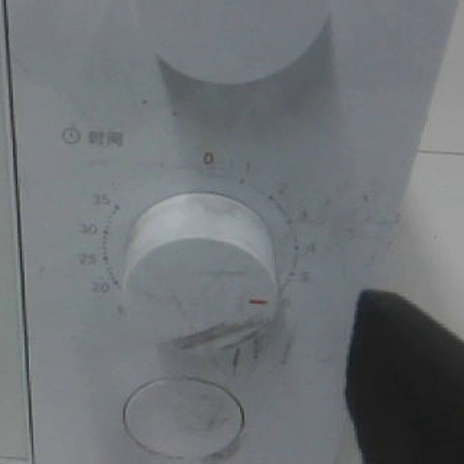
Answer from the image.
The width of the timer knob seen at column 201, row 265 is 4cm.
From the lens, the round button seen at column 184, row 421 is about 22cm away.
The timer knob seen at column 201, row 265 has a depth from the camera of 17cm.
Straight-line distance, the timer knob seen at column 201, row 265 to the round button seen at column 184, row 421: 8cm.
